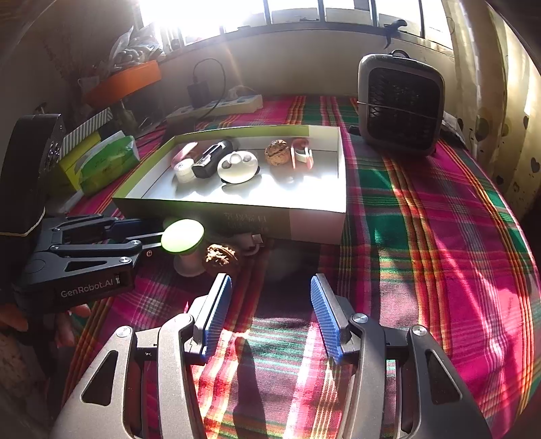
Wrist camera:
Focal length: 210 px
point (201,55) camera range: 43.1 centimeters.
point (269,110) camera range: 39.6 centimeters.
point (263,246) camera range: 16.2 centimeters.
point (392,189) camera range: 18.6 centimeters.
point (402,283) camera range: 12.3 centimeters.
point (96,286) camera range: 7.6 centimeters.
